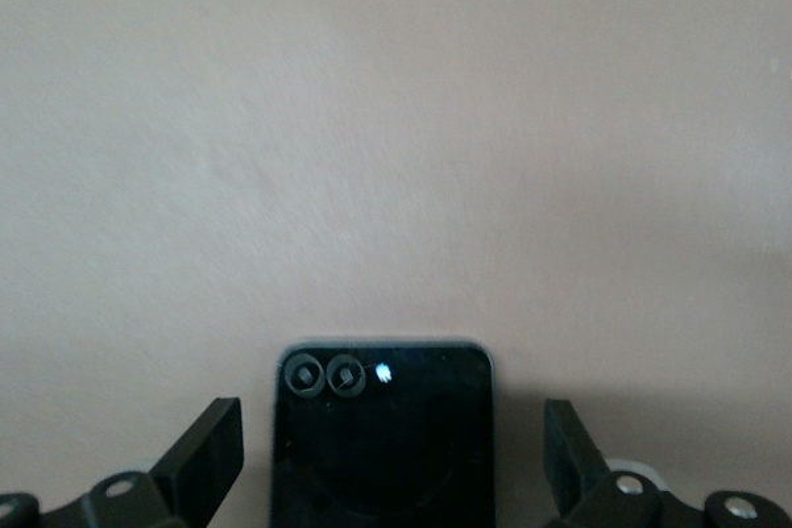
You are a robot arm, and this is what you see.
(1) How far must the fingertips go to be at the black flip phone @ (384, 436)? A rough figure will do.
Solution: Approximately 0.01 metres.
